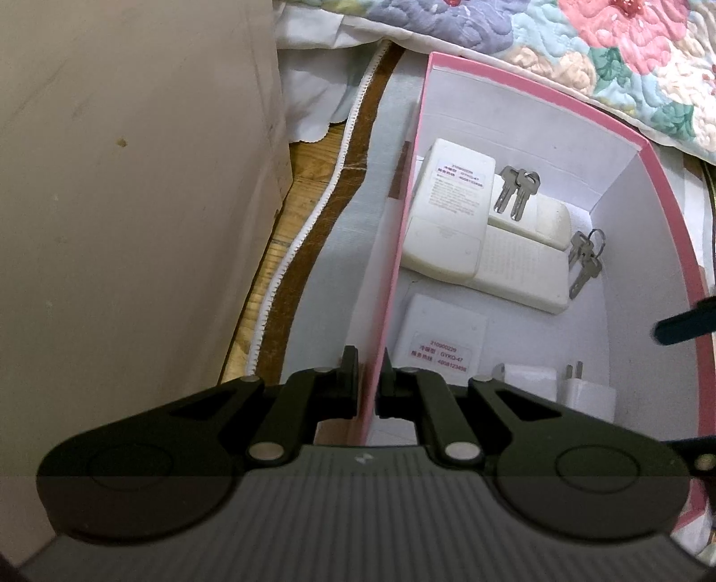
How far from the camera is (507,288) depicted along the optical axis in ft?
0.728

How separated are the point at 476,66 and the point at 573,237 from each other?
177mm

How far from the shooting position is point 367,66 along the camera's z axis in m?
0.271

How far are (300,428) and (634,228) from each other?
0.967 ft

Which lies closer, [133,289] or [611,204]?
[133,289]

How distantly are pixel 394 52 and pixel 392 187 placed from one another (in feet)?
0.449

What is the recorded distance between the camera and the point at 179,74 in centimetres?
9.4

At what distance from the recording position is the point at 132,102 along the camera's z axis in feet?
0.254

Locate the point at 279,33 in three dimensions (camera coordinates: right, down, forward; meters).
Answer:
(-0.060, -0.180, 0.187)

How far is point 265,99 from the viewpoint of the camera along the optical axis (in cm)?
17.2

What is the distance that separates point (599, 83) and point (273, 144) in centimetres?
31.8

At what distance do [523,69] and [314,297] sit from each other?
274 mm

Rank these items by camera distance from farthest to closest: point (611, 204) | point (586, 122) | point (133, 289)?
point (611, 204), point (586, 122), point (133, 289)

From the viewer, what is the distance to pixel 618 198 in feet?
0.768

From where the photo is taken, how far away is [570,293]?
24.1cm

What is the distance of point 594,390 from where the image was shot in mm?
180

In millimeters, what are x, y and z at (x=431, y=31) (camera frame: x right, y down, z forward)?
(54, -194, 200)

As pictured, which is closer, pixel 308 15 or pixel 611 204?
pixel 308 15

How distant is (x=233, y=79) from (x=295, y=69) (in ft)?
0.416

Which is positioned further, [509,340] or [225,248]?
[509,340]

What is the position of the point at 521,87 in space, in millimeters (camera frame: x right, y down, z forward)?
(121, -146, 200)

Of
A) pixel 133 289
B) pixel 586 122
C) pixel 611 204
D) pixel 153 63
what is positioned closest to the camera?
pixel 153 63

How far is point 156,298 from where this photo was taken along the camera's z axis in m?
0.123
